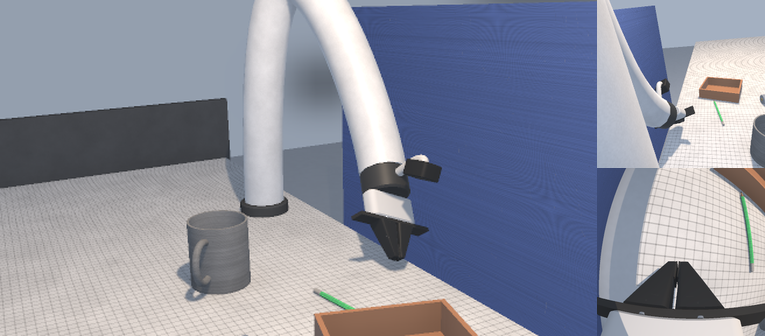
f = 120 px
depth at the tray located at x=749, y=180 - 0.15 m.
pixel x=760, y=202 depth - 0.19 m.
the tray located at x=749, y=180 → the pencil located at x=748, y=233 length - 0.09 m.
